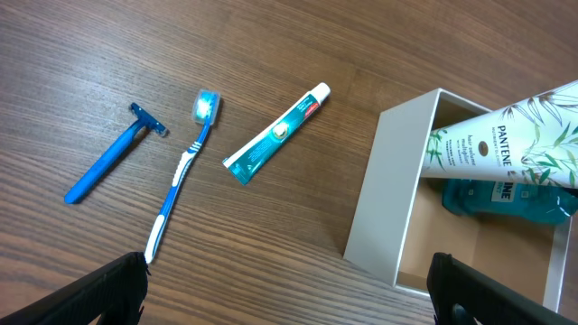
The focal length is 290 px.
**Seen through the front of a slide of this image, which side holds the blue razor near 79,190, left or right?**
left

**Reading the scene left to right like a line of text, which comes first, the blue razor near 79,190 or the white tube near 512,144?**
the blue razor

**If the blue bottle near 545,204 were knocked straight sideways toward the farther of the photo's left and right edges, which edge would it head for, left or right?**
left

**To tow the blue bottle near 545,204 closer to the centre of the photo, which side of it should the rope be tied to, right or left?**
left

